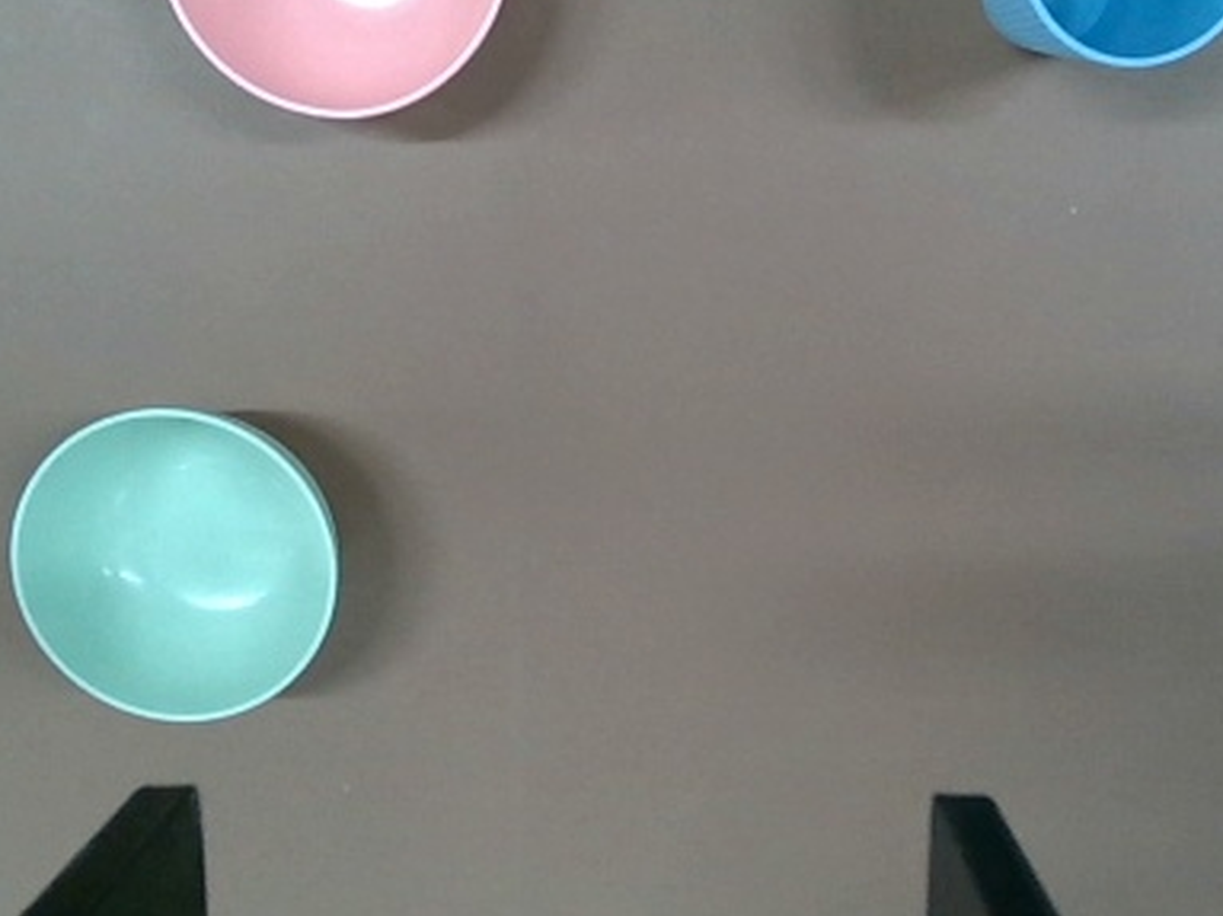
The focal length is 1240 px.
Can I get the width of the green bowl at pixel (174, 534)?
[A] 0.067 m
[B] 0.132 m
B
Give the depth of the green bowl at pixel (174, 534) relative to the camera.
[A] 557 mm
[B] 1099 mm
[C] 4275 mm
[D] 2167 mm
A
